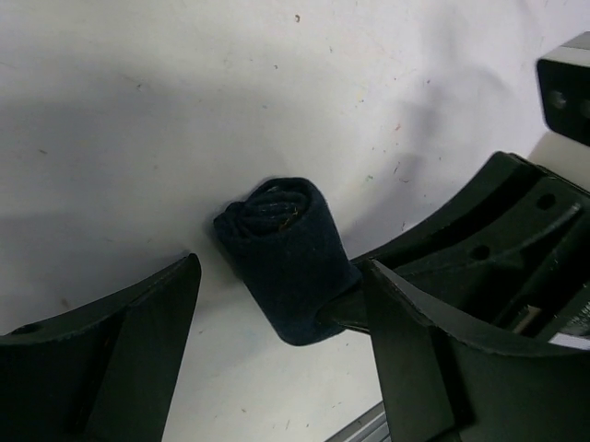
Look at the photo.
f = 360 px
[request] The navy roll — how far ahead of the fingertips along the approach axis (inches)? Just the number.
[reply] 0.3
